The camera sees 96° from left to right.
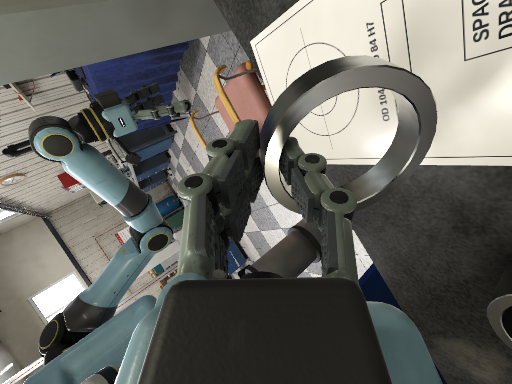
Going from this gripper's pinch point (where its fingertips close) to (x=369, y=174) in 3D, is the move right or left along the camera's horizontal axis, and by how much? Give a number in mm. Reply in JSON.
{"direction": "right", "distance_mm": 78}

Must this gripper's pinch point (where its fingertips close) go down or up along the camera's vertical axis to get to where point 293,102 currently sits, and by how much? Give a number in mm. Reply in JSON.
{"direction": "up", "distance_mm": 23}

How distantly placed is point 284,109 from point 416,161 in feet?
0.312

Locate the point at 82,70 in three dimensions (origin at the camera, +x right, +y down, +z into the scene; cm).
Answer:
(-127.3, -89.1, 168.7)

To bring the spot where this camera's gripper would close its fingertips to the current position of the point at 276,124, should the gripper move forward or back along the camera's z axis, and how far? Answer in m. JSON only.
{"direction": "back", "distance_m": 0.024}

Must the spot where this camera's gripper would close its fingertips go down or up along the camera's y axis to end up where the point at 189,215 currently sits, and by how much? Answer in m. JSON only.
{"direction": "down", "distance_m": 0.031}

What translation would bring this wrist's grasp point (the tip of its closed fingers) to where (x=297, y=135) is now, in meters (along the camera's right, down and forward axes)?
(0.061, -0.072, 0.237)

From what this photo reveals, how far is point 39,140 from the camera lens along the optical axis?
37.4cm

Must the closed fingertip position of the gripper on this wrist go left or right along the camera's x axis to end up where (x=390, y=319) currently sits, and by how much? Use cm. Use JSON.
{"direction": "right", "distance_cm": 2.1}

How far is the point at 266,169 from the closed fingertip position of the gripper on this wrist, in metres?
0.010

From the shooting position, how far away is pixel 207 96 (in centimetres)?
239.4

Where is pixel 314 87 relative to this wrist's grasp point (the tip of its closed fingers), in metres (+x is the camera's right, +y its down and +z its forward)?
(0.020, -0.028, -0.034)

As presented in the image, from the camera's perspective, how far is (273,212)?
256.9 cm

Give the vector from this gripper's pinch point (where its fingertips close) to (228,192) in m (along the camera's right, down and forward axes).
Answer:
(-0.020, 0.022, -0.043)

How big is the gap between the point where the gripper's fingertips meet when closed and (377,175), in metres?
0.085

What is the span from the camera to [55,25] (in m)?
0.366

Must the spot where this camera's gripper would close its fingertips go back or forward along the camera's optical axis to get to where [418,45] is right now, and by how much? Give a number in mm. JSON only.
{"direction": "forward", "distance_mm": 61}

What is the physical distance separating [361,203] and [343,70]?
0.315 feet

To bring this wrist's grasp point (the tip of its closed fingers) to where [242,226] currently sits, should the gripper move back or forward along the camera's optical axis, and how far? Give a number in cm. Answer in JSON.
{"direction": "back", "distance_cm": 1.8}

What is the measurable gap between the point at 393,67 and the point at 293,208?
9.7cm
